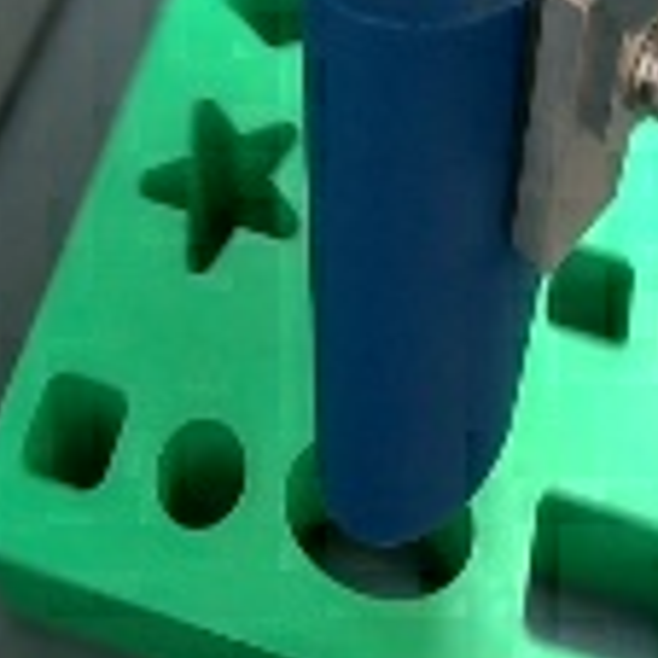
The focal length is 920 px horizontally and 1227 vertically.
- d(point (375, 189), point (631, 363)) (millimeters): 175
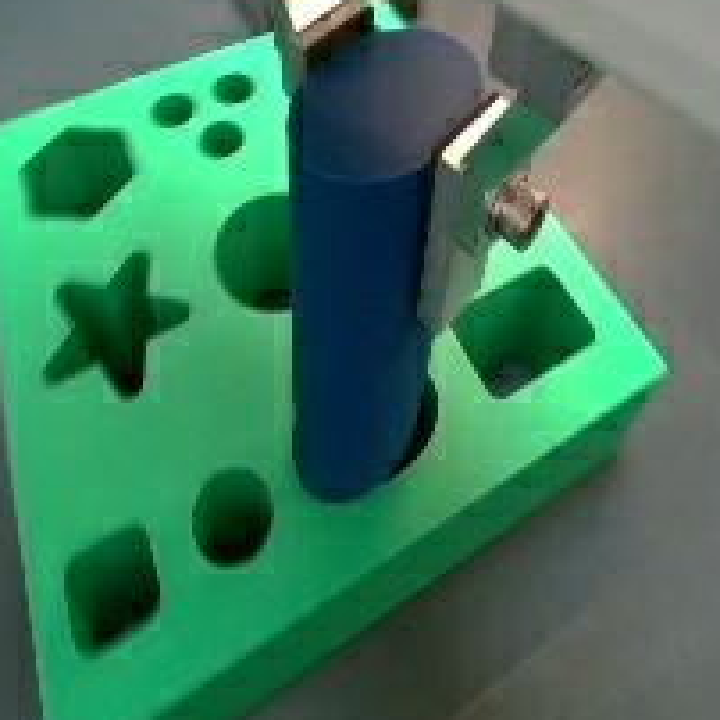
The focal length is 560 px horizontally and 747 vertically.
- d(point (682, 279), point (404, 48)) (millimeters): 239
